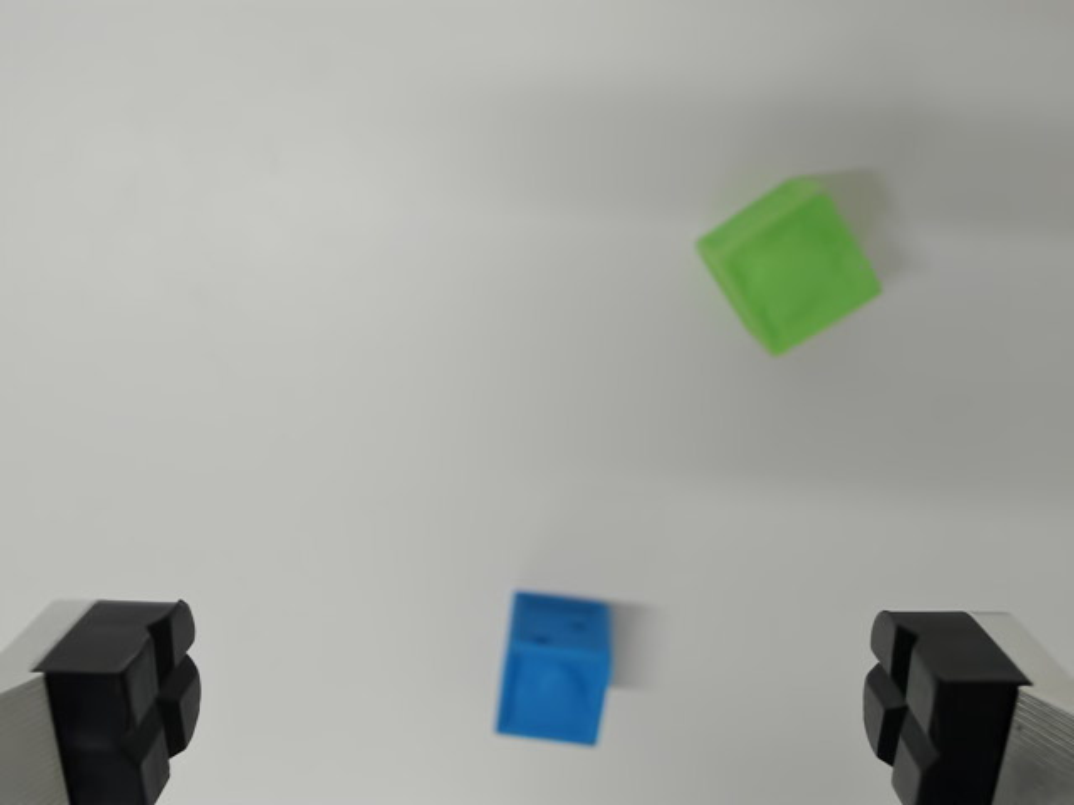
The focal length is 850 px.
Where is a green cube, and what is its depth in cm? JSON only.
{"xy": [787, 267], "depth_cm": 37.4}
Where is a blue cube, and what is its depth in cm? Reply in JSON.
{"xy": [557, 666], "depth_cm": 43.6}
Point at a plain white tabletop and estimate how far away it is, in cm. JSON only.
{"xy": [336, 334], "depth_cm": 43.6}
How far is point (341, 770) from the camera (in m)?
0.51
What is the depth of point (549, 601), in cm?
47.5
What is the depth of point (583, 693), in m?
0.44
